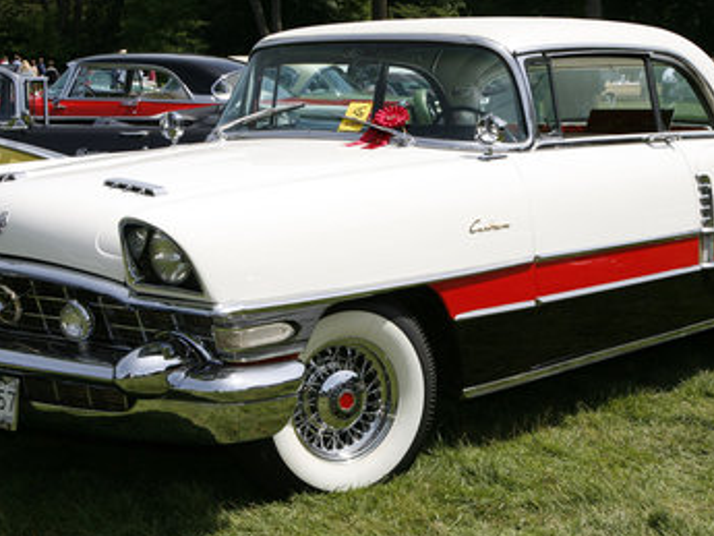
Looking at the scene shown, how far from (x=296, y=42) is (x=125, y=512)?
2.29 m

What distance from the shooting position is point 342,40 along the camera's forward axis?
16.6 feet

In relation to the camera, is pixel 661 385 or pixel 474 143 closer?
pixel 474 143

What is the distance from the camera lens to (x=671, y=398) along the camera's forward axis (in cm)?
533

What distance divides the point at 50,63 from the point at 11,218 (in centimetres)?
5227

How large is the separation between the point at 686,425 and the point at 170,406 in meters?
2.41

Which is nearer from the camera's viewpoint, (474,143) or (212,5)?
(474,143)

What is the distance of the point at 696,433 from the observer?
4.84 m

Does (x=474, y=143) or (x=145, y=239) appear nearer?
(x=145, y=239)

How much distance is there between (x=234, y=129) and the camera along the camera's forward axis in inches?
208

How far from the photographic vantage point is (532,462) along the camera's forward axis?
4.42 m

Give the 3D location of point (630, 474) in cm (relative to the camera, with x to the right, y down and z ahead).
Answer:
(100, 75, 433)

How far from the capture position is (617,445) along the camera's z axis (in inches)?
184

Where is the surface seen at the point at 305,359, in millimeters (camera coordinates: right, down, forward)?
(-163, 288, 3773)

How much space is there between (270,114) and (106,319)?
70.4 inches

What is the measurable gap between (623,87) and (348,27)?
4.13ft

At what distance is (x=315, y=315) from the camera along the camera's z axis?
3704 millimetres

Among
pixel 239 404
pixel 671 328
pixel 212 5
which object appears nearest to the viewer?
pixel 239 404

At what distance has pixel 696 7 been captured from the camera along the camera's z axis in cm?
5332

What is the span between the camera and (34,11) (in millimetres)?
65100

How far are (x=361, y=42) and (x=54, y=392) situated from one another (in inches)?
81.2

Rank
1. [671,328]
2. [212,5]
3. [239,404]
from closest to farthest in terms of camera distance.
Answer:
[239,404] < [671,328] < [212,5]

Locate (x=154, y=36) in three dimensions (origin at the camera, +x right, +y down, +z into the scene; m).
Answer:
(-7.63, -8.71, 45.31)
